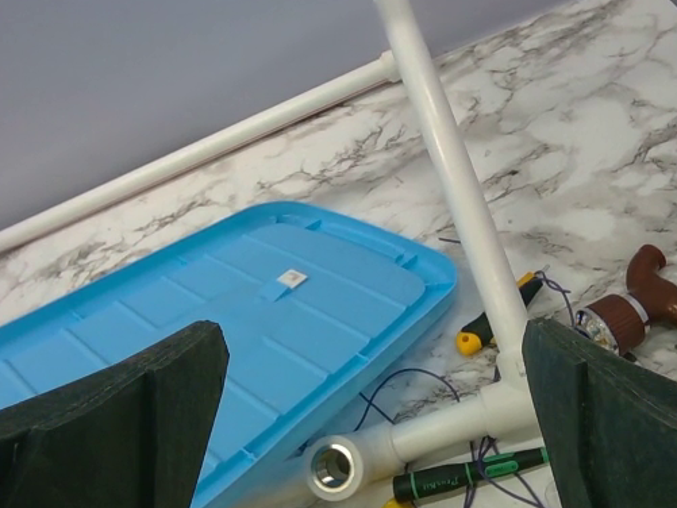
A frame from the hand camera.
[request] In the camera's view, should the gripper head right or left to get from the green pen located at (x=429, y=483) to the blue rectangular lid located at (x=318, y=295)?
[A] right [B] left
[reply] [B]
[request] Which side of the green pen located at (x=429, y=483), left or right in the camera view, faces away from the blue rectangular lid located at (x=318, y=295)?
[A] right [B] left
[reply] [A]
